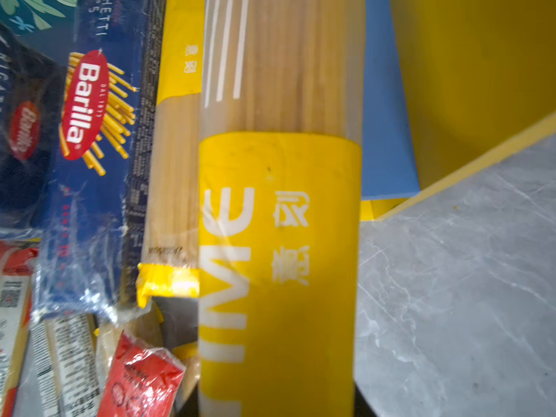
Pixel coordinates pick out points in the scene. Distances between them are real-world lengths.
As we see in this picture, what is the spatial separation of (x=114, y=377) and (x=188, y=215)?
233 mm

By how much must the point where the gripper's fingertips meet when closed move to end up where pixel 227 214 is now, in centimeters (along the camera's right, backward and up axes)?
(-1.0, 3.7, 4.6)

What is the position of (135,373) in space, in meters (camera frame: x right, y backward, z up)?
(-0.149, -0.245, -0.161)

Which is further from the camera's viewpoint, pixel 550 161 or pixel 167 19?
pixel 550 161

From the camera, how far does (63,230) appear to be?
5.53 inches

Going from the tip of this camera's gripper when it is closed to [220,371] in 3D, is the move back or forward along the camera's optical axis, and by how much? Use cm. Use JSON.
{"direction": "back", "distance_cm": 3.9}

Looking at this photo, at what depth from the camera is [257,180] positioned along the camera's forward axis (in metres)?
0.061

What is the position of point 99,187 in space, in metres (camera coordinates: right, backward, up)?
(-0.113, -0.145, 0.012)

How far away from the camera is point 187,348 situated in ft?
0.936

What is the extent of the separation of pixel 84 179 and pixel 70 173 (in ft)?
0.035

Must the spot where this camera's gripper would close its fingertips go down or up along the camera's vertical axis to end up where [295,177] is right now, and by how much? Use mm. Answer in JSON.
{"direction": "up", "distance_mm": 55}

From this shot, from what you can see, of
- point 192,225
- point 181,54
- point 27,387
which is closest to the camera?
point 192,225

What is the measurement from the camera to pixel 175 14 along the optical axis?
6.86 inches

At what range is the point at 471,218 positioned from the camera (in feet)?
0.903

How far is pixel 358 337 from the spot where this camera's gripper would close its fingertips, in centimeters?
22.2

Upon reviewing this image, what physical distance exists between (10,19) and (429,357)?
771mm

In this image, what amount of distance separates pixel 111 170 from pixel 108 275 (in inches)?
2.43

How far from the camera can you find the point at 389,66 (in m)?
0.166

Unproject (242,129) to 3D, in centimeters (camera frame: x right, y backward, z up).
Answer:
(-1.0, -6.6, 2.1)

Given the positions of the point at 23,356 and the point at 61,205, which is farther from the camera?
the point at 23,356

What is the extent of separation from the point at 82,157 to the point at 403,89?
22.1 cm

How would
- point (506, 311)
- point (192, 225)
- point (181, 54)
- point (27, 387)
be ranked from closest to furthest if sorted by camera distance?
point (192, 225), point (181, 54), point (506, 311), point (27, 387)

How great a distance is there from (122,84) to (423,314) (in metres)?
0.352

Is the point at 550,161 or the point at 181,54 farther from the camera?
the point at 550,161

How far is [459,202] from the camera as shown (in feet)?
0.919

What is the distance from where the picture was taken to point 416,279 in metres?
0.274

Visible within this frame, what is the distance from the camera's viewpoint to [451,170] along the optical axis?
0.389 ft
